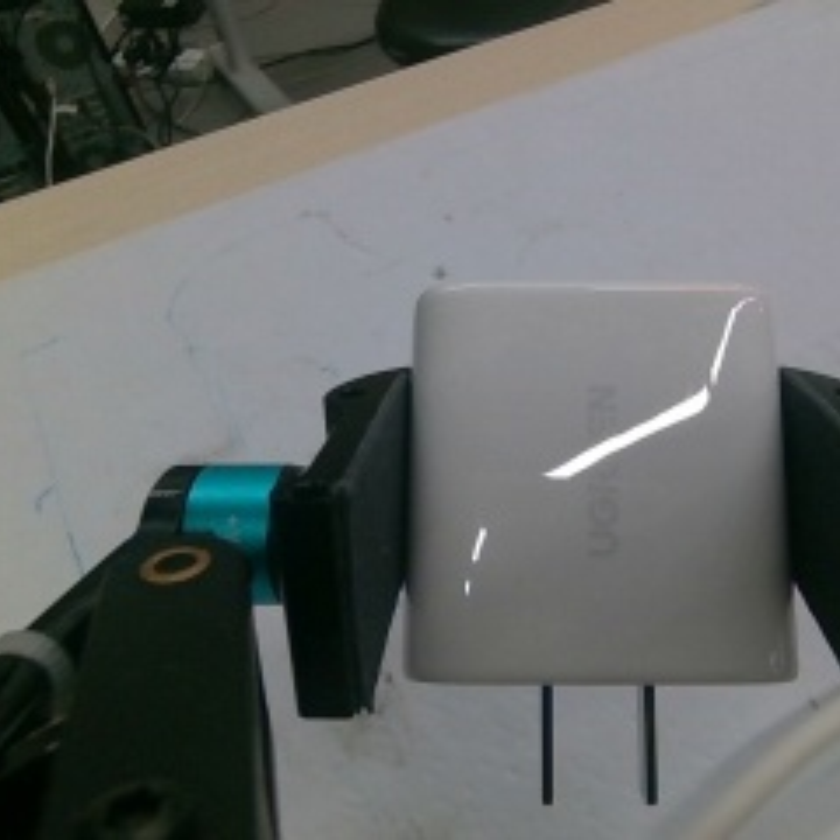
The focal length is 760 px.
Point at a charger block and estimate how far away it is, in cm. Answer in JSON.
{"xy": [600, 568], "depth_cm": 8.0}
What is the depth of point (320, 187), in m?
0.33
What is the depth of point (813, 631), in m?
0.20
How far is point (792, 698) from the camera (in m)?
0.19
